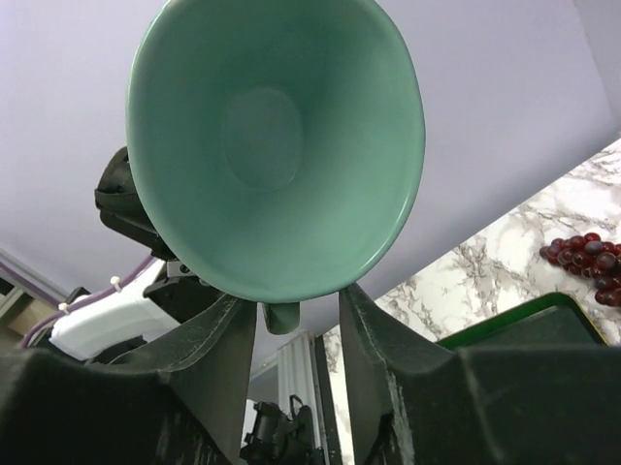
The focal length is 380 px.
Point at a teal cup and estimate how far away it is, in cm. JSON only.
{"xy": [277, 125], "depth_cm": 14.5}
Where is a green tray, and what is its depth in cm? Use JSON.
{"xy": [550, 319], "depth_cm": 53.5}
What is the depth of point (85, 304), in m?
0.421
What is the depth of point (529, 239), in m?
0.656
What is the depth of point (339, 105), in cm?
13.6
